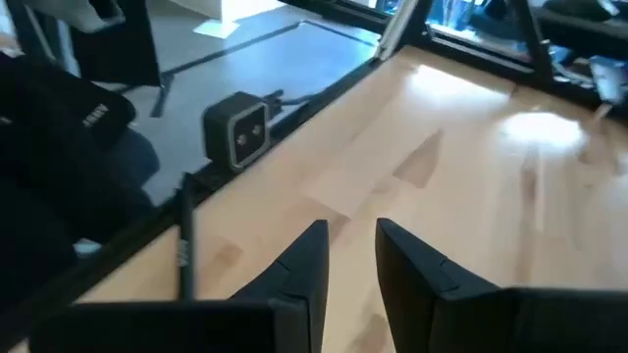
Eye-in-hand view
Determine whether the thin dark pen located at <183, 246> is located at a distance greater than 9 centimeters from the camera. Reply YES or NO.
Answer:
YES
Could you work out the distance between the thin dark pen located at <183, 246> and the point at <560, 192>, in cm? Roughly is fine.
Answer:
34
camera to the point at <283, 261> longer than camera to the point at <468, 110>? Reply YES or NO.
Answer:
NO
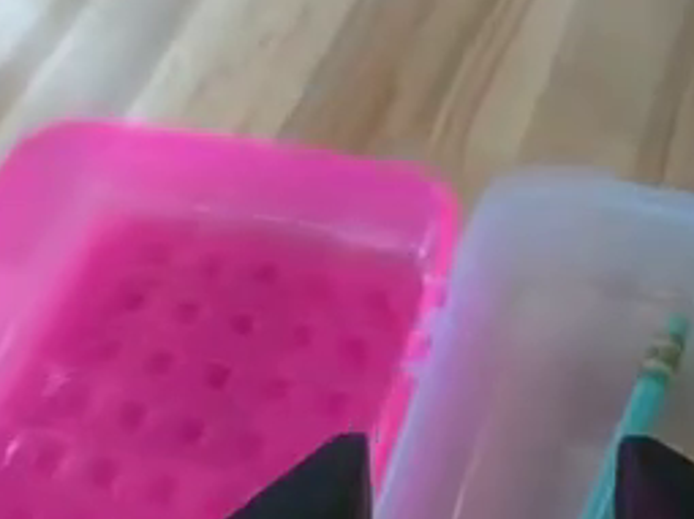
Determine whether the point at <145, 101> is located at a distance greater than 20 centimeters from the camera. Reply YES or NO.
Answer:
YES
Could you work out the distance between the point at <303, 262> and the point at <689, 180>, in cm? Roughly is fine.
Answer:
12
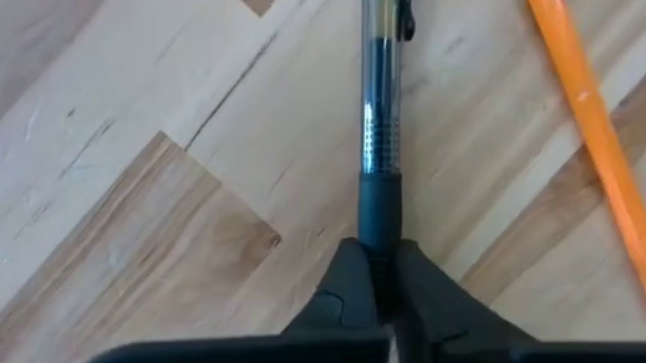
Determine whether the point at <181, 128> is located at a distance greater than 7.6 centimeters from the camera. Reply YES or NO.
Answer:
YES
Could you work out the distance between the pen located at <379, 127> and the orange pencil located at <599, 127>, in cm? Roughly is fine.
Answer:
5
